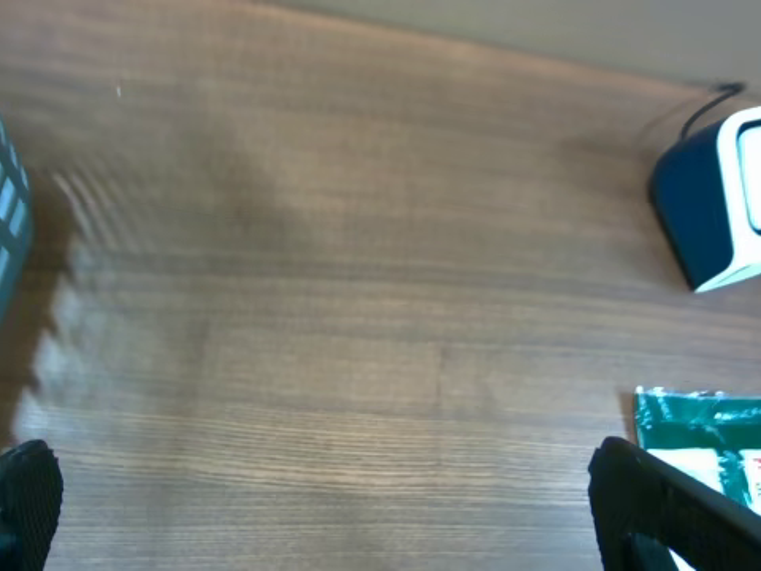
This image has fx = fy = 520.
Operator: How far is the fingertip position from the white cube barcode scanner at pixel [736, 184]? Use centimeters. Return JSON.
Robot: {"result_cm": 41.0}
